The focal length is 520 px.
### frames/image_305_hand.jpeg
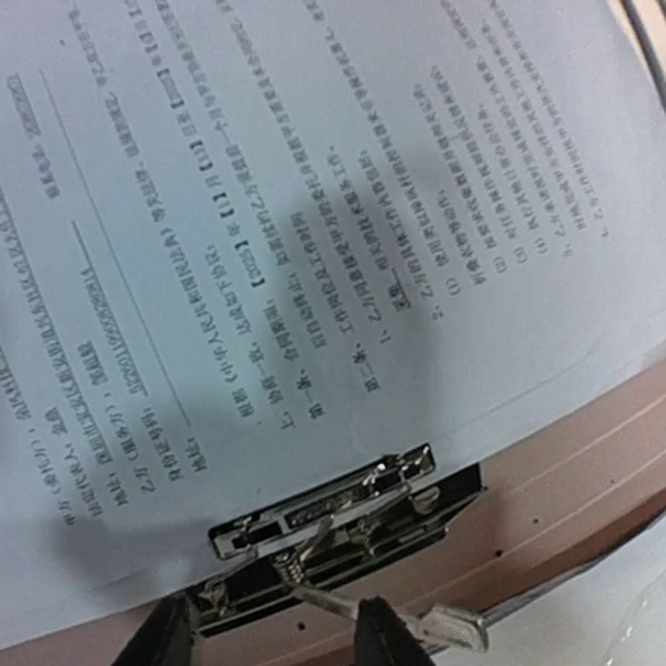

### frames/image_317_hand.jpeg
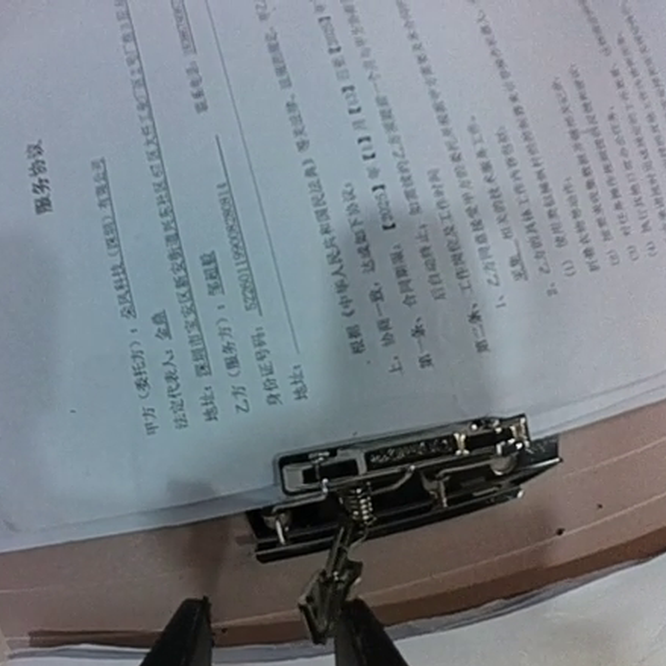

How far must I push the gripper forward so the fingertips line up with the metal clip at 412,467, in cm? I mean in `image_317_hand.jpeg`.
5.4 cm
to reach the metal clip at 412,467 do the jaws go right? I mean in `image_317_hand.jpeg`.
Yep
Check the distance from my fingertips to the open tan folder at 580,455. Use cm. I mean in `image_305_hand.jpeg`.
12.2 cm
